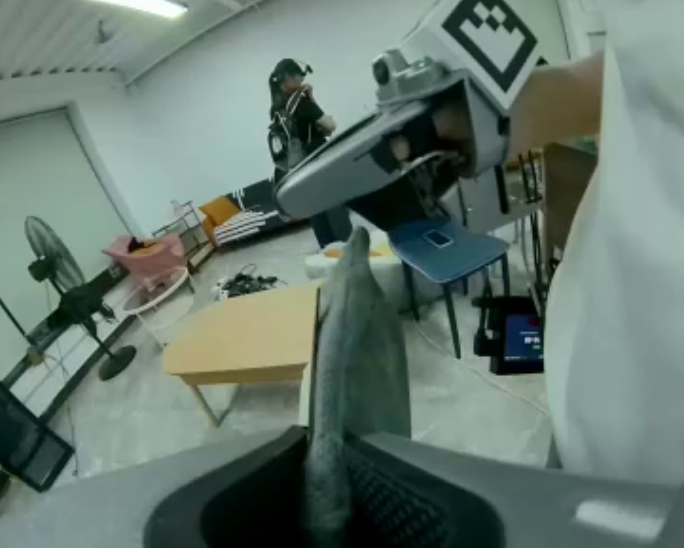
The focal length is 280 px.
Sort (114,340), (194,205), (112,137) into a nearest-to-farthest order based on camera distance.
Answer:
(114,340) → (112,137) → (194,205)

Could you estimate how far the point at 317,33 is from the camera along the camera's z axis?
290.1cm

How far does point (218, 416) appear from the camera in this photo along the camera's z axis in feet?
4.465

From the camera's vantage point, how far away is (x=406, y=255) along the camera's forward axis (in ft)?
4.355

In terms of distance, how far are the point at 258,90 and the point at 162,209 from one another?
2.118m

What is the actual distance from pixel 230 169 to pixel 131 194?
1.391 m

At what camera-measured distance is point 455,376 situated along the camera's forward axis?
1.207 metres

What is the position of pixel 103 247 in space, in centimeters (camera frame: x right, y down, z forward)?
(-289.1, -35.3, 280.6)

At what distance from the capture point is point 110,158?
2831 mm

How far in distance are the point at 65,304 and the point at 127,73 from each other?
3264 millimetres

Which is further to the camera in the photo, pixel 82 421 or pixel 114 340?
pixel 114 340

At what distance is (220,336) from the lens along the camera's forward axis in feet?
3.835

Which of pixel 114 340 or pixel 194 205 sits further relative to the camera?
pixel 194 205

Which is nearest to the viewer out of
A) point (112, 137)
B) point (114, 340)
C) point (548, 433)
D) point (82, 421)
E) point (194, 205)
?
point (548, 433)

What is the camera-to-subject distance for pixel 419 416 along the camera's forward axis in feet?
3.579

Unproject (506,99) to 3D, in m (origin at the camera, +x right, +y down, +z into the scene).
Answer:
(0.102, -0.107, 0.150)

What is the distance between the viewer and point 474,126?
162 millimetres

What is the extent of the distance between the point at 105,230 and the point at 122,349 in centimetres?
166.1

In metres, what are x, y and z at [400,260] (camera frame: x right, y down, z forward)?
(0.298, -0.068, 1.444)

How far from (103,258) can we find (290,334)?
3.212 metres

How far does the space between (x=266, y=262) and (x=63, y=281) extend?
1963 mm

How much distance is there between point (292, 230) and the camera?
145.82 inches
